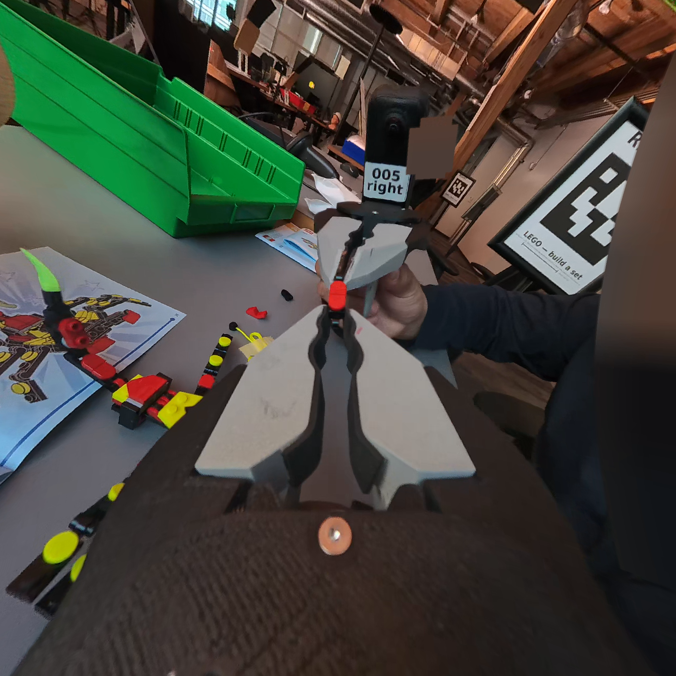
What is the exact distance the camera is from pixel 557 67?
4478mm

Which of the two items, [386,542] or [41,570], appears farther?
[41,570]

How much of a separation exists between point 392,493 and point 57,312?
16.2 centimetres

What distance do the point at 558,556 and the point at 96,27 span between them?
621.6cm

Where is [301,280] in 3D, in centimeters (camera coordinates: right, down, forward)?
(-4.7, -7.4, 36.6)

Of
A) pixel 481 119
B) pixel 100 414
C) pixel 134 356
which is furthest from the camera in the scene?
pixel 481 119

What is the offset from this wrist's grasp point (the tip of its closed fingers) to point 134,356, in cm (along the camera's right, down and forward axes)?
(-12.7, 2.6, 2.5)

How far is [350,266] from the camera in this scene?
15.2 centimetres

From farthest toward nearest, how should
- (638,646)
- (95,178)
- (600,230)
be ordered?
(600,230) > (95,178) > (638,646)

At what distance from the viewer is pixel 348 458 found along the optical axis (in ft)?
0.66

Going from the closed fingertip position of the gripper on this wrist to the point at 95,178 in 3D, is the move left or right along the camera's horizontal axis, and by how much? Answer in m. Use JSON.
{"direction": "left", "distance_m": 0.257}

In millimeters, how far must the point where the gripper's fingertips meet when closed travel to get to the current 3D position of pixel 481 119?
3884

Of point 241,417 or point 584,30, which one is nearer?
point 241,417

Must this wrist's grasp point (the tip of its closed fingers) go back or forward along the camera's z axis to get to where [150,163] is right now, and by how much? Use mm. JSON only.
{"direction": "forward", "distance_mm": 110}

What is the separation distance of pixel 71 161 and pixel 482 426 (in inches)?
17.79

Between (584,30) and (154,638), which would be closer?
(154,638)

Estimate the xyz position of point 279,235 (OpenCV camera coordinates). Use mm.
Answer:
(-91, -158, 436)

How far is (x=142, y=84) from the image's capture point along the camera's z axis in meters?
0.42

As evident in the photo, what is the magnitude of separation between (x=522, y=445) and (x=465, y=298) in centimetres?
28.3

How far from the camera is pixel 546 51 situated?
3.29 meters

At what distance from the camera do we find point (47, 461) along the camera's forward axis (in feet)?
0.41

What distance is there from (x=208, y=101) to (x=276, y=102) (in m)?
3.81

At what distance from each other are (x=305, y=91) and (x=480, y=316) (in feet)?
20.72

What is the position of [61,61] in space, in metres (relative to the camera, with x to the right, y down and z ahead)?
(-0.244, -0.244, 0.250)

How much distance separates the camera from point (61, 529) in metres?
0.11

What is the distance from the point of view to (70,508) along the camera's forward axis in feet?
0.38

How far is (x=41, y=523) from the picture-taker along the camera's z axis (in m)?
0.11
